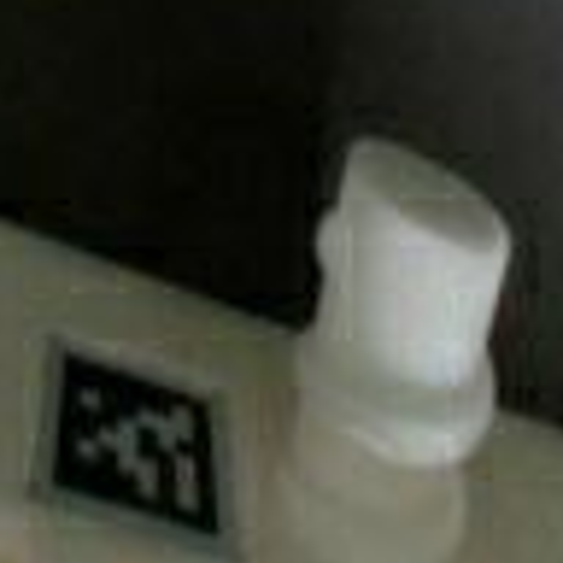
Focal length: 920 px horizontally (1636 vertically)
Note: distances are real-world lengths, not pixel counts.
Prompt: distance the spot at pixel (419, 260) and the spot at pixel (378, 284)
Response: 0.005 m

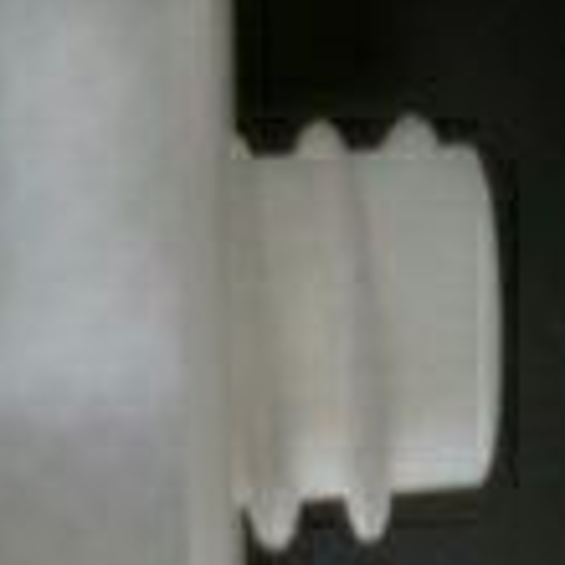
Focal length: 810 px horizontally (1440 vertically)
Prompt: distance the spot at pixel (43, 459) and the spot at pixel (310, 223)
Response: 0.054 m

